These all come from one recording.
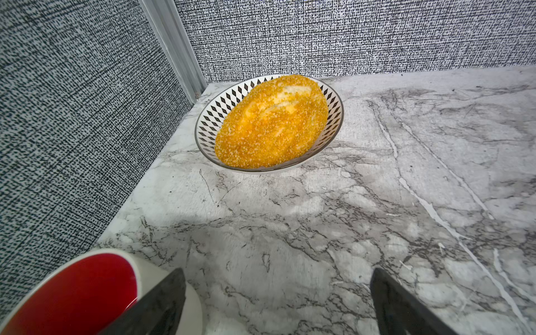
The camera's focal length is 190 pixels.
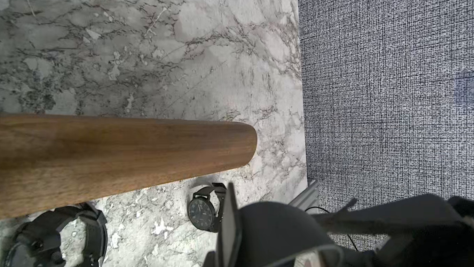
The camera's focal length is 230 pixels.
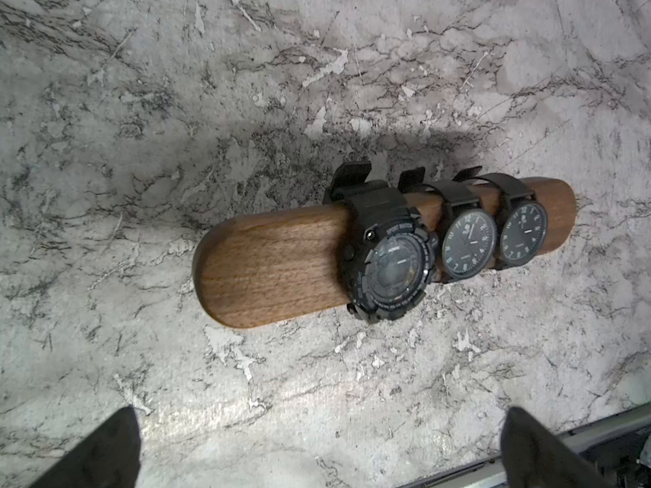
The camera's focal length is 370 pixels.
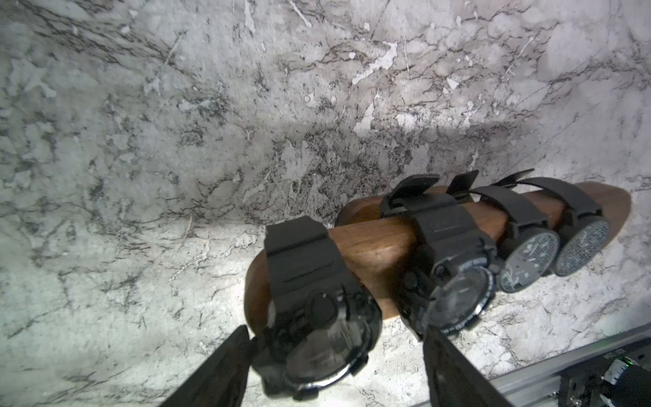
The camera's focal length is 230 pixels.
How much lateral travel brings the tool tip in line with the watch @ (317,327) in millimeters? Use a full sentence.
Relative to the jaws, the side-to-side position of the watch @ (317,327) is 5 mm left.
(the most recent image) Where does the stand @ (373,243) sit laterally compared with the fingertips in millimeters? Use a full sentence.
The left-right offset of the stand @ (373,243) with respect to the end effector is 19 mm right.
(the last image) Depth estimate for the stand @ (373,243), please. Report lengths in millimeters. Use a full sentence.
The stand @ (373,243) lies at roughly 106 mm from the camera.
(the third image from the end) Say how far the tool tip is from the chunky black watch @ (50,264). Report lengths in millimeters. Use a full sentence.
The gap between the jaw tips and the chunky black watch @ (50,264) is about 126 mm.
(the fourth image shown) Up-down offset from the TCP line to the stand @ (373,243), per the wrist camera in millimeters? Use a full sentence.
To line the gripper up with the stand @ (373,243) in its own frame, it must move 26 mm up.
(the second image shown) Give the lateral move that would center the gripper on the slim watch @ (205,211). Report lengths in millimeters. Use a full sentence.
Lining my fingers up with the slim watch @ (205,211) takes a sideways move of 16 mm left.
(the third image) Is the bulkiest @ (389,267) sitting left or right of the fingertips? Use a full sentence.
To line up with the bulkiest @ (389,267), the gripper must shift right.
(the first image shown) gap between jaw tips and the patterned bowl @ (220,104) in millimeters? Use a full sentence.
The gap from the gripper tips to the patterned bowl @ (220,104) is around 272 mm.
